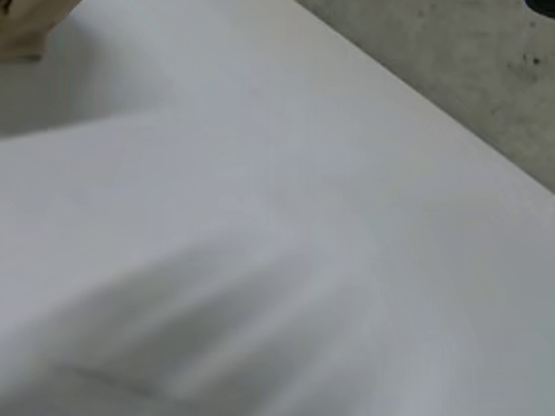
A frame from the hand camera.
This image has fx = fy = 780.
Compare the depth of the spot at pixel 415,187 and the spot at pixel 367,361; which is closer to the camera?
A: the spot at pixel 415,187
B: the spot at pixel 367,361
B
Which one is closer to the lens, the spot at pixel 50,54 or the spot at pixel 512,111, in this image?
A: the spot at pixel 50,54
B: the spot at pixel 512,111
A
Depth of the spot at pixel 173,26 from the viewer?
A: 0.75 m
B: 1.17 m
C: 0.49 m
C
